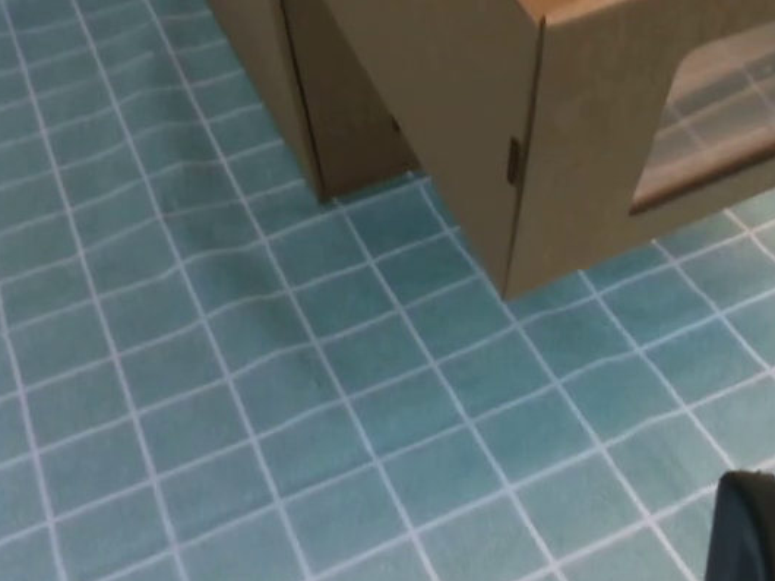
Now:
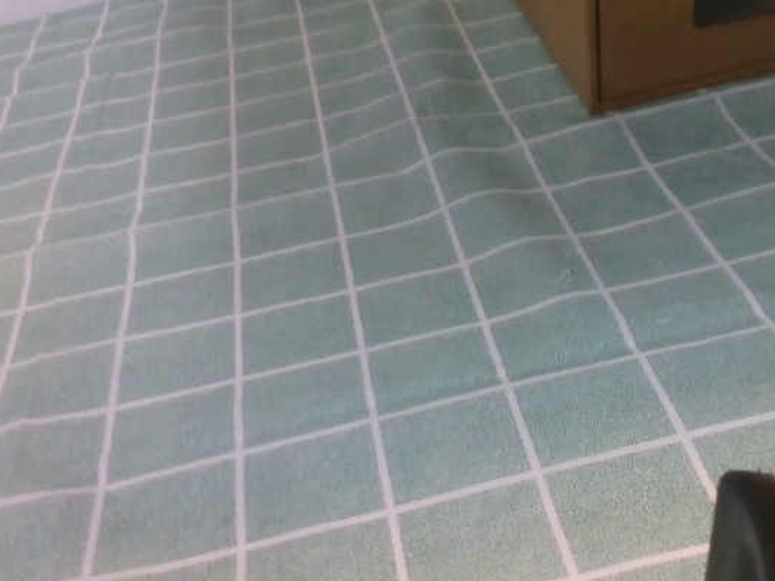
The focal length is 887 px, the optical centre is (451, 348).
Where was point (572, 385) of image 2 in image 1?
[328, 495]
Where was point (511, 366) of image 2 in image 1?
[279, 482]
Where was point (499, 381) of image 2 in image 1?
[272, 498]
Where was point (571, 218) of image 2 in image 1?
[312, 322]
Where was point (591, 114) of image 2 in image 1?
[320, 203]
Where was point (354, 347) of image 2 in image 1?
[145, 476]
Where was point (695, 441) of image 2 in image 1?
[420, 535]
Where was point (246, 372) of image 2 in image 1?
[55, 513]
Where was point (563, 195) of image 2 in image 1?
[304, 296]
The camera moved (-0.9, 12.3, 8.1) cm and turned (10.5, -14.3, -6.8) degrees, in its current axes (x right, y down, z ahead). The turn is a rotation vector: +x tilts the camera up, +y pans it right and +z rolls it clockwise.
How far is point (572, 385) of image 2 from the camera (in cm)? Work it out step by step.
Match in image 1: (328, 495)
Lens distortion: small
Corrected for the turn = (328, 495) rotated by (-10.5, 14.3, 6.8) degrees = (523, 665)
Shift in y = 665 - 385 = 280 px
Pixels from centre = 665 - 348 = 317 px
Depth = (focal length · move down - pixels from centre · move ahead) / shift = (887 · 12.3 - 317 · 8.1) / 280 = (10910.1 - 2567.7) / 280 = 8342.4 / 280 = 29.8 cm
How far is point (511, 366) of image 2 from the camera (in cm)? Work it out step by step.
Match in image 1: (279, 482)
Lens distortion: small
Corrected for the turn = (279, 482) rotated by (-10.5, 14.3, 6.8) degrees = (475, 642)
Shift in y = 642 - 366 = 276 px
Pixels from centre = 642 - 348 = 294 px
Depth = (focal length · move down - pixels from centre · move ahead) / shift = (887 · 12.3 - 294 · 8.1) / 276 = (10910.1 - 2381.4) / 276 = 8528.7 / 276 = 30.9 cm
